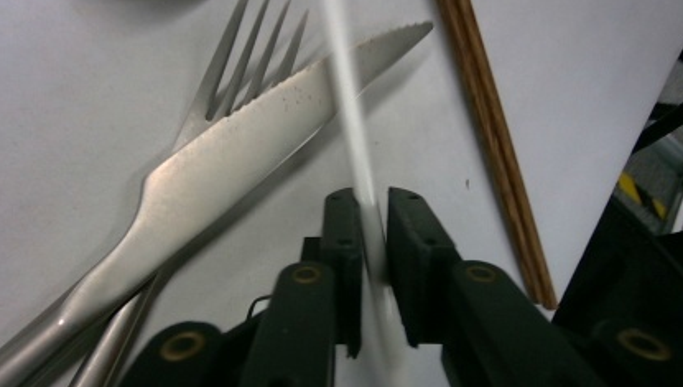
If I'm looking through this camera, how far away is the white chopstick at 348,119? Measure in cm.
~11.6 cm
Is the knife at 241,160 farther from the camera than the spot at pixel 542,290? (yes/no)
No
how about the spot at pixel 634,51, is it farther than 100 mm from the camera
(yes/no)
Yes
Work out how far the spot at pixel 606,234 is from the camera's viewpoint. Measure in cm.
~22.2 cm
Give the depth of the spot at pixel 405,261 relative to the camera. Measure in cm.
~8.1 cm
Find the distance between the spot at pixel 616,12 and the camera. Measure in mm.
~166 mm
